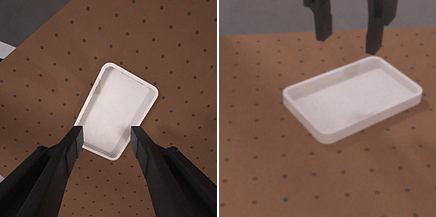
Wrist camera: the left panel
- How far forward of the tool tip is the tray, along the tool axis?
a. 1.4 in
b. 3.1 in
c. 0.7 in
d. 6.9 in
- b. 3.1 in
- Shift the hand to face the tray: how much over and up or down?
- 0.5 in right, 0.2 in up
